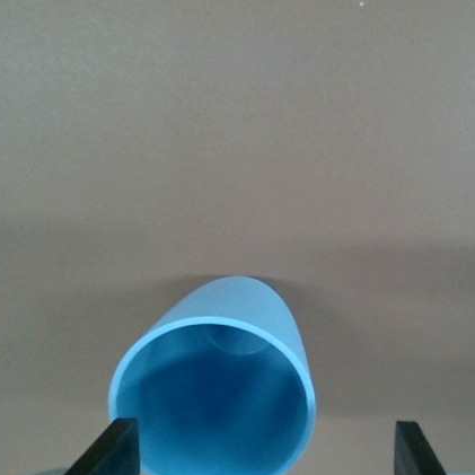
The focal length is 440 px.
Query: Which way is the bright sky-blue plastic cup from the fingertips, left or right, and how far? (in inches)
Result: Probably 1.4 inches to the left.
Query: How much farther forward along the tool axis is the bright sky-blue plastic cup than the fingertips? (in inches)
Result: Looks like 3.0 inches.
